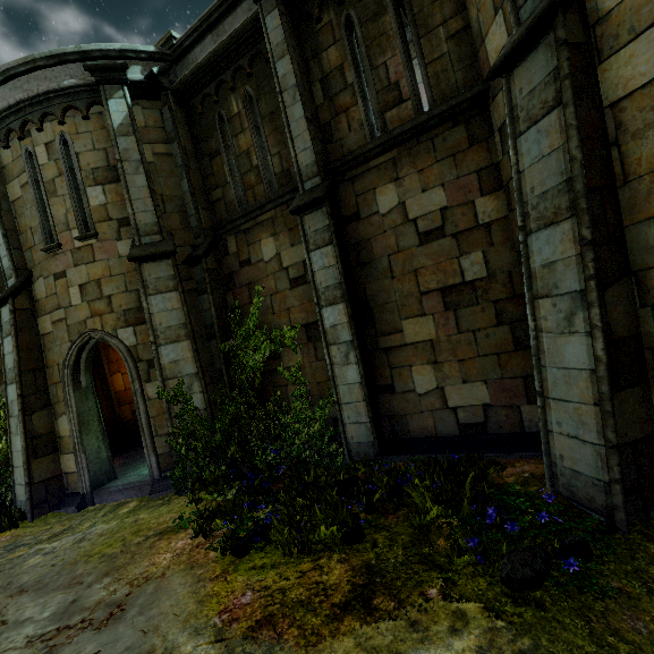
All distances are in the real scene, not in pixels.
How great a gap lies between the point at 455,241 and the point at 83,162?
8880 mm

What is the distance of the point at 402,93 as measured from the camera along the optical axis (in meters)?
6.68

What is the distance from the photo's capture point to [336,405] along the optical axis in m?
7.08

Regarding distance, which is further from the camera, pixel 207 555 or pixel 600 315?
pixel 207 555

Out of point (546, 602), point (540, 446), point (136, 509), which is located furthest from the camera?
point (136, 509)

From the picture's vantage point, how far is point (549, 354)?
4.21 metres

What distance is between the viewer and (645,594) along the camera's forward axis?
2.81 m

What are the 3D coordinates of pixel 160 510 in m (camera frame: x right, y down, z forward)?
(-3.27, 3.62, 7.17)

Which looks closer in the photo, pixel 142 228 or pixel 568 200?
pixel 568 200

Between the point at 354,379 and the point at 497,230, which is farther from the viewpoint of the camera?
the point at 354,379

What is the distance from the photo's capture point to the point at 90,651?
3684 mm

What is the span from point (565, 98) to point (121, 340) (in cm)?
928

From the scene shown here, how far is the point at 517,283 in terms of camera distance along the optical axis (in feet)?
18.9

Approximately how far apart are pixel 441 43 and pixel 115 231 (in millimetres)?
8019

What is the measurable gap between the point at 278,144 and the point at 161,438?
726 centimetres

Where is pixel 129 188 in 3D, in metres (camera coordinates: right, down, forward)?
(-4.63, -3.25, 8.77)

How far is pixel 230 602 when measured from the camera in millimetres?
3861

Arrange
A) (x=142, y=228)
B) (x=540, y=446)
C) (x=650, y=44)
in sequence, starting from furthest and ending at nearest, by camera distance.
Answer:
(x=142, y=228) → (x=540, y=446) → (x=650, y=44)

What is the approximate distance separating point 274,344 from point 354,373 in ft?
8.13

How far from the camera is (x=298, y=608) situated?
11.6ft

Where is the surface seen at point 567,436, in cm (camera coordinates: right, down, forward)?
(277, 127, 406)

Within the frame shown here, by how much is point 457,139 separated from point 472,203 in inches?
44.8

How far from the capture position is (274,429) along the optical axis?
8220 mm
